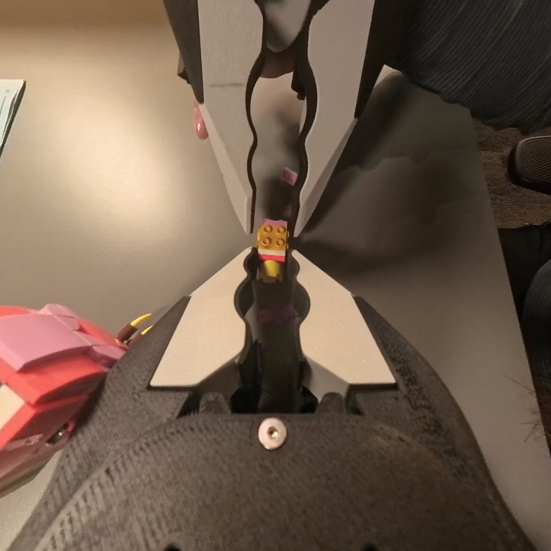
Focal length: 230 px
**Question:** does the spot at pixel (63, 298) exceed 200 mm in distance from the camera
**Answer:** no

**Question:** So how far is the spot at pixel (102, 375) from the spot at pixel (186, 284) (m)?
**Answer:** roughly 0.08 m

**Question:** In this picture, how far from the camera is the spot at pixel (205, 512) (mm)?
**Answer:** roughly 40 mm

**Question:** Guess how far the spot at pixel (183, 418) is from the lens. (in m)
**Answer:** roughly 0.05 m

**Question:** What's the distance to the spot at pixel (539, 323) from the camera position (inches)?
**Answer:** roughly 8 in

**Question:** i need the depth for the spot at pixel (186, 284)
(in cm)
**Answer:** roughly 15 cm

